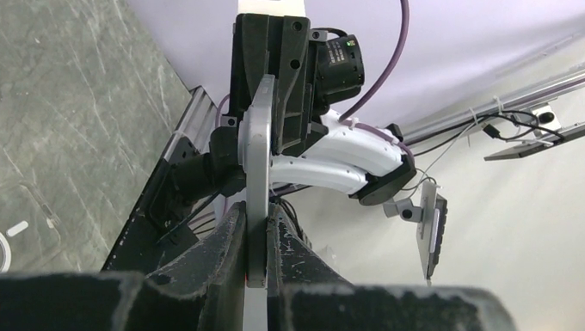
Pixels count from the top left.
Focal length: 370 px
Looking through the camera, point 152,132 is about 22.1 in away.
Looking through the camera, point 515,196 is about 42.5 in away.
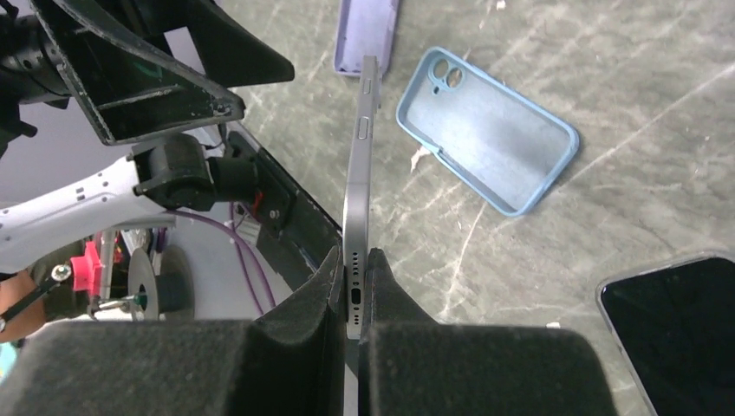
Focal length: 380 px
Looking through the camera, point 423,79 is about 13.3 in away.
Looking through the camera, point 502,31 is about 11.3 in away.
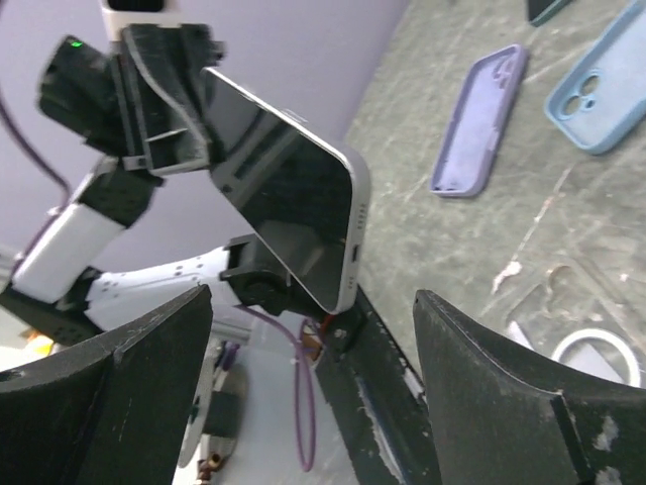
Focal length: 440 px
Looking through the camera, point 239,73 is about 28.7 in away.
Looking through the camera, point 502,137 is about 15.8 in away.
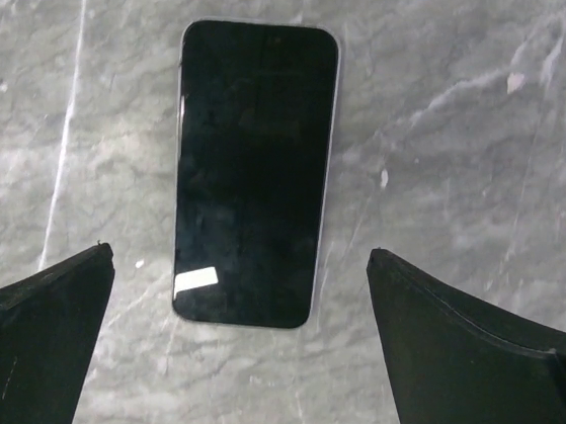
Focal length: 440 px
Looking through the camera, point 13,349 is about 3.4 in away.
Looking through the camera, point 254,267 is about 8.5 in away.
